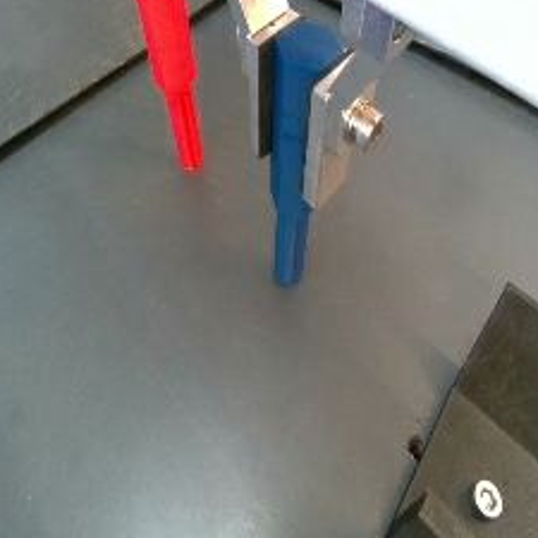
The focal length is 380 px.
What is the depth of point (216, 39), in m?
0.308
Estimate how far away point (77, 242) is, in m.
0.211
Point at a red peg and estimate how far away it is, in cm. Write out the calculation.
Location: (166, 46)
Edges: (149, 52), (189, 43)
Apparent span = √((189 − 149)² + (52 − 43)²) = 41 px
Real span ≈ 2.0 cm
Depth = focal length × real span ÷ apparent span = 380 × 2.0 ÷ 41 = 18.5 cm
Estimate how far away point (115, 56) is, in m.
0.280
